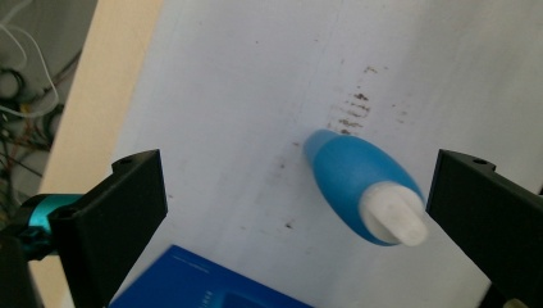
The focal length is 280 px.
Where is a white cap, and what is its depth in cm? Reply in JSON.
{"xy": [391, 205], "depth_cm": 14.7}
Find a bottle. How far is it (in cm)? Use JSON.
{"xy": [370, 190], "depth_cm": 16.1}
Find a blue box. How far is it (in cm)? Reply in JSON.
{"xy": [186, 282], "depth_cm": 30.2}
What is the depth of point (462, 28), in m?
0.319
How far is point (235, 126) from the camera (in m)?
0.344
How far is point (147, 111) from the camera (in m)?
0.348
